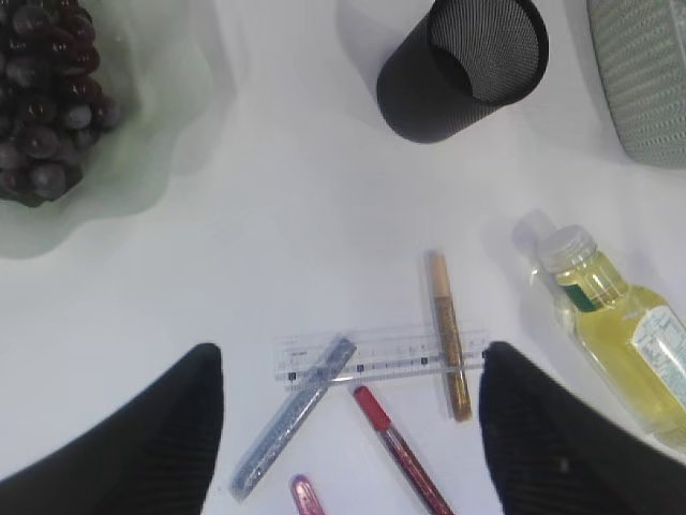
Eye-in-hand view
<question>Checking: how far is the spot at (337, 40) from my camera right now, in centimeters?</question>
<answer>40.7 centimeters</answer>
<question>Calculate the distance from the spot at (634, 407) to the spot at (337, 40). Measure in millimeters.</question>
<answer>380 millimeters</answer>
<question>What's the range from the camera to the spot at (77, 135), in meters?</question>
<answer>0.320 meters</answer>
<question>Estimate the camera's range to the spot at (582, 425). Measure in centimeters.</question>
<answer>8.4 centimeters</answer>
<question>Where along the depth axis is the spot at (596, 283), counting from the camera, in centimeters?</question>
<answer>39.9 centimeters</answer>
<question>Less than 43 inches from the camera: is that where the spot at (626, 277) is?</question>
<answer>Yes</answer>
